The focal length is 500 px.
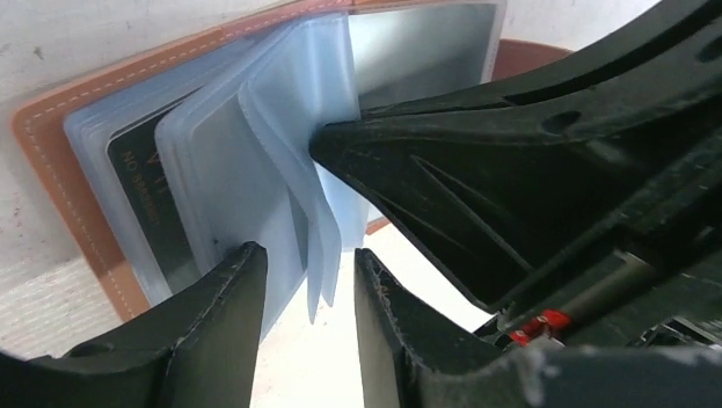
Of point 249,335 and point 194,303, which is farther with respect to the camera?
point 249,335

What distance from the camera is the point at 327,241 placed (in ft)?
0.595

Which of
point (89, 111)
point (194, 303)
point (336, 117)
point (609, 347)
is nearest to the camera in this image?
point (194, 303)

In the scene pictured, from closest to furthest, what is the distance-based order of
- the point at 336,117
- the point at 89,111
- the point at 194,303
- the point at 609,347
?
the point at 194,303, the point at 89,111, the point at 609,347, the point at 336,117

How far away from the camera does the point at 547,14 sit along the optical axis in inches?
9.23

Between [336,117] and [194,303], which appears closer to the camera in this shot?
[194,303]

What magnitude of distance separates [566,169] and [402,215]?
0.053m

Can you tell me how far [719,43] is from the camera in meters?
0.107

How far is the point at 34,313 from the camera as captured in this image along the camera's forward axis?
14.2 centimetres

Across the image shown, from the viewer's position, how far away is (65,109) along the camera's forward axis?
0.382 ft

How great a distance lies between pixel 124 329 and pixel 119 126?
5.6 cm

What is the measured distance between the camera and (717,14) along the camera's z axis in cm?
12.3

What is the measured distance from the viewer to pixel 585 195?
128mm

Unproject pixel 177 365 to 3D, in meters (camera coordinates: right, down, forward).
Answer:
(-0.024, 0.021, 0.065)

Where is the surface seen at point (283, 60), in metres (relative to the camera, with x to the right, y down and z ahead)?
(-0.023, -0.042, 0.144)

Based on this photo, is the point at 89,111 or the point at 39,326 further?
the point at 39,326

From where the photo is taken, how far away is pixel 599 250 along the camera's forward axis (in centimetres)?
12.9

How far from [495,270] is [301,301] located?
0.100 metres

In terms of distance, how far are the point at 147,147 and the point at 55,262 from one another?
0.160 ft

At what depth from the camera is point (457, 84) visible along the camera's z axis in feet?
0.618

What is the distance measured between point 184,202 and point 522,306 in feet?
0.325

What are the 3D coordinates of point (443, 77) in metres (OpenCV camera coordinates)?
(0.029, -0.046, 0.183)

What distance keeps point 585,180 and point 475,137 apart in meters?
0.029
